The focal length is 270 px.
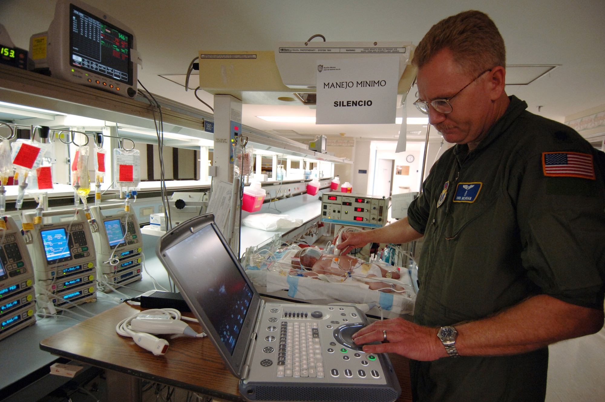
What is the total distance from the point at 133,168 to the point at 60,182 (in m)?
1.10

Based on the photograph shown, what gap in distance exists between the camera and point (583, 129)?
4.61 meters

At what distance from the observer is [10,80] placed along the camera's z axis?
76cm

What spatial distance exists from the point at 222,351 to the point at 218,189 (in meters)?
0.88

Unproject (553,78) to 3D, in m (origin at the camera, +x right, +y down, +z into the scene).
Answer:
(2.92, -1.42, 3.17)

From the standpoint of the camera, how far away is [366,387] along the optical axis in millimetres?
705

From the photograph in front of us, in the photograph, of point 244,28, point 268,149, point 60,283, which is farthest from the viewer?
point 268,149

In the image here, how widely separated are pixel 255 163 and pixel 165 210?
4169 millimetres

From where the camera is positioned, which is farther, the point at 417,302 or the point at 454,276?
the point at 417,302

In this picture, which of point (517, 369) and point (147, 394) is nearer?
point (517, 369)

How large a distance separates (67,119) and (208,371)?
80.5 inches

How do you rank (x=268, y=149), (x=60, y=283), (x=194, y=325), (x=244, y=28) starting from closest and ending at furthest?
(x=194, y=325)
(x=60, y=283)
(x=244, y=28)
(x=268, y=149)

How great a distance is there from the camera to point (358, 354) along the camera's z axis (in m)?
0.82

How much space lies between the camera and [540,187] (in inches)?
28.4

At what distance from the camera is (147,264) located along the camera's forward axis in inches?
84.7

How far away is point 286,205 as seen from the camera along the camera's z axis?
16.2 feet

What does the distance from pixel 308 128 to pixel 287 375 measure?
730 centimetres

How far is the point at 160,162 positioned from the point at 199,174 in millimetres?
2849

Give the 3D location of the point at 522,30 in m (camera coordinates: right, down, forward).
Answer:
(1.72, -1.34, 2.13)

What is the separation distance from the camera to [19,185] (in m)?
1.35

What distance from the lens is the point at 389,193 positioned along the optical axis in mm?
12281

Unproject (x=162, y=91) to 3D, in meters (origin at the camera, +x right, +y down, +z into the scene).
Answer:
(-2.34, -1.82, 4.54)
